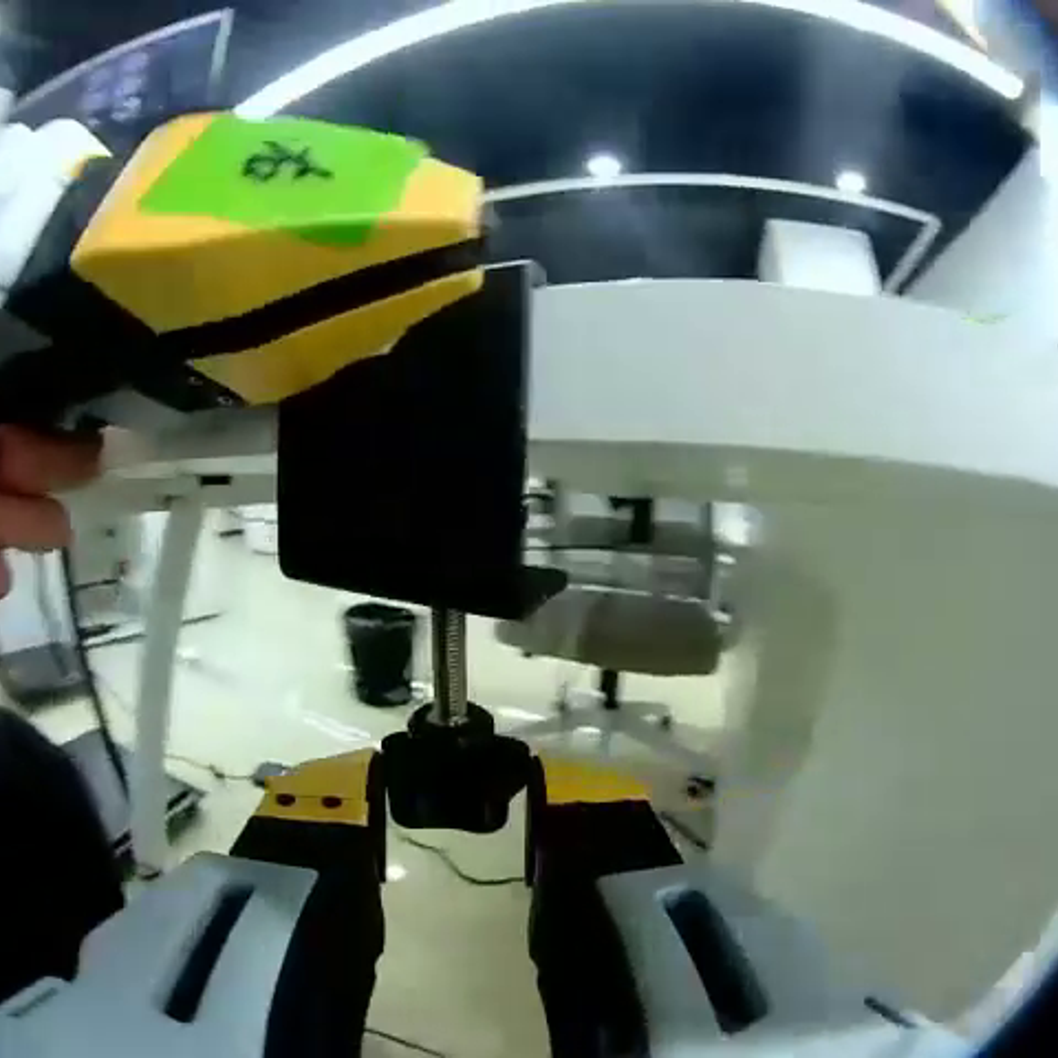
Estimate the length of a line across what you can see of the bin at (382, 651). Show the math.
Real size ≈ 19.8 cm
Opposite edges: (349, 654), (413, 654)
Size in pixels = 413 − 349 = 64 px
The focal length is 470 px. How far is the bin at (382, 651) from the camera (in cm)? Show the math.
Depth = focal length × real size / size in pixels = 470 × 19.8 / 64 = 145.4 cm
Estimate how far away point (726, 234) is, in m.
2.664
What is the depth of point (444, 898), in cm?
60.8
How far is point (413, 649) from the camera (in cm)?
137.2
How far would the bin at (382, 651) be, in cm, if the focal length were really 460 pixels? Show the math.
Depth = focal length × real size / size in pixels = 460 × 19.8 / 64 = 142.3 cm
